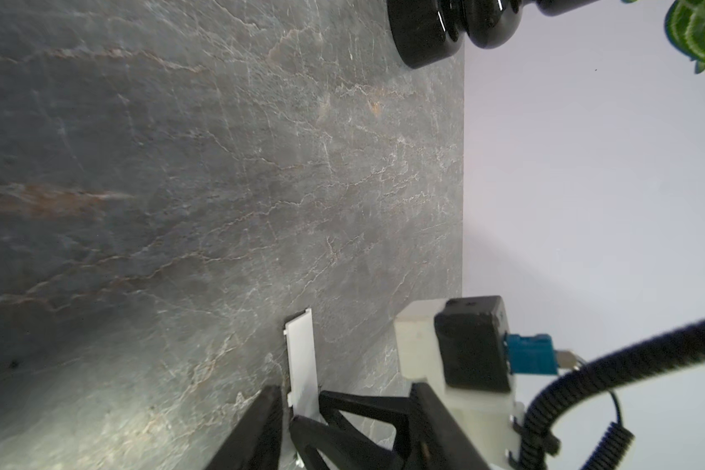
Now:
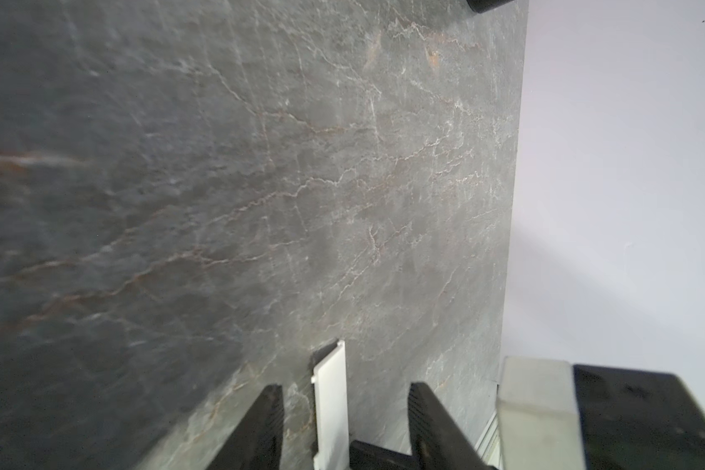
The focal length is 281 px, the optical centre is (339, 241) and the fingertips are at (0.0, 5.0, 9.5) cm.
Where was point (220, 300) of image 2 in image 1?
[216, 286]
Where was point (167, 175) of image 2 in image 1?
[181, 202]
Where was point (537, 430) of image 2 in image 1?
[413, 330]
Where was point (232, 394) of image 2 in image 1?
[223, 355]
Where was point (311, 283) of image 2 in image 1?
[281, 277]
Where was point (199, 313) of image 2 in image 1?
[201, 294]
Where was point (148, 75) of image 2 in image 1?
[171, 141]
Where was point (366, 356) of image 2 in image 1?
[328, 339]
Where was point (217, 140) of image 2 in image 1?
[213, 178]
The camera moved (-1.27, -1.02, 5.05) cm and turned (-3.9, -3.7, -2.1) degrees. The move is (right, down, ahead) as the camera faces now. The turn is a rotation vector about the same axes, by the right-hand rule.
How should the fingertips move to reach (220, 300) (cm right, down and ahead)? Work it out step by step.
Match in image 1: (216, 286)
Lens distortion: small
With the camera's turn undone = (216, 286) rotated by (3.9, 3.7, 2.1) degrees = (237, 262)
Disparity in y = 262 - 300 = -38 px
Pixels from centre = 262 - 241 = 21 px
Depth = (focal length × move down - pixels from centre × move ahead) / disparity = (281 × (-1.02) - 21 × 5.05) / (-38) = (-286.62 - 106.05) / (-38) = -392.67 / (-38) = 10.3 cm
Right of the camera ≈ -4.4 cm
Down from the camera ≈ 2.0 cm
From the fingertips = (right, down, depth) - fingertips = (-4.4, 2.0, 10.3) - (0.0, 5.0, 9.5) = (-4.4, -3.0, 0.8) cm
Between the fingers? no
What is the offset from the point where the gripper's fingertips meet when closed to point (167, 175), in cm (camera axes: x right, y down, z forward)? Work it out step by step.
Match in image 1: (181, 202)
Lens distortion: small
With the camera's turn undone = (181, 202) rotated by (3.9, 3.7, 2.1) degrees = (204, 179)
Disparity in x = 204 - 167 = 37 px
Pixels from centre = 204 - 339 = -135 px
Depth = (focal length × move right - pixels from centre × move ahead) / disparity = (281 × (-1.27) - (-135) × 5.05) / 37 = (-356.87 - (-681.75)) / 37 = 324.88 / 37 = 8.8 cm
Right of the camera ≈ -5.4 cm
Down from the camera ≈ -1.9 cm
From the fingertips = (right, down, depth) - fingertips = (-5.4, -1.9, 8.8) - (0.0, 5.0, 9.5) = (-5.4, -6.9, -0.7) cm
Between the fingers? no
